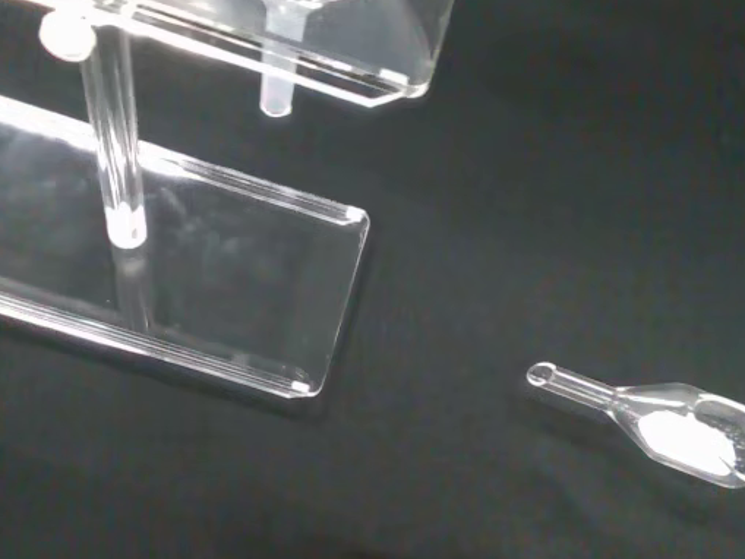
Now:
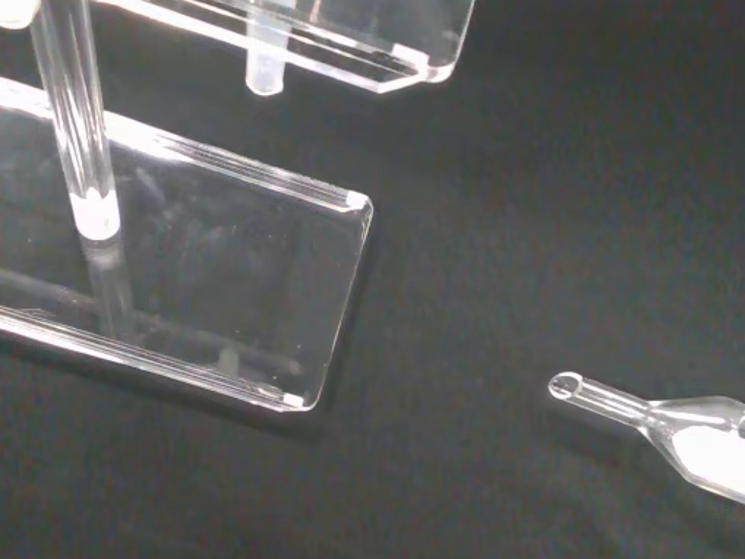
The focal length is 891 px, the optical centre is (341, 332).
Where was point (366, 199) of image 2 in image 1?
[363, 213]
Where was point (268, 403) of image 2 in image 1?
[278, 390]
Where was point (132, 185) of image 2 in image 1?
[157, 201]
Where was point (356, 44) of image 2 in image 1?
[351, 68]
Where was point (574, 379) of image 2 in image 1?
[549, 368]
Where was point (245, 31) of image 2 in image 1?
[261, 59]
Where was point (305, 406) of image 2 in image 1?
[310, 392]
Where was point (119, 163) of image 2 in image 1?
[146, 182]
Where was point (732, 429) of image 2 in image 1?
[689, 412]
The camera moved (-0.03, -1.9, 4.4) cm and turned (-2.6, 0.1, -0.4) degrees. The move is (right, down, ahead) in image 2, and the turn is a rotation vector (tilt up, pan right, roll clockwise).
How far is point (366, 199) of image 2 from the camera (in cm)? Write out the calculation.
In image 1: (363, 213)
Lens distortion: small
Corrected for the turn = (363, 213) rotated by (2.6, -0.1, 0.4) degrees = (363, 172)
Shift in y = 172 − 199 = -27 px
Pixels from centre = 172 − 332 = -160 px
Depth = (focal length × move down − pixels from centre × move ahead) ÷ shift = (891 × (-1.9) − (-160) × 4.4) ÷ (-27) = (-1692.9 − (-704)) ÷ (-27) = -988.9 ÷ (-27) = 36.6 cm
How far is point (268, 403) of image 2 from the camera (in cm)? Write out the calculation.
In image 1: (278, 390)
Lens distortion: small
Corrected for the turn = (278, 390) rotated by (2.6, -0.1, 0.4) degrees = (276, 349)
Shift in y = 349 − 403 = -54 px
Pixels from centre = 349 − 332 = 17 px
Depth = (focal length × move down − pixels from centre × move ahead) ÷ shift = (891 × (-1.9) − 17 × 4.4) ÷ (-54) = (-1692.9 − 74.8) ÷ (-54) = -1767.7 ÷ (-54) = 32.7 cm
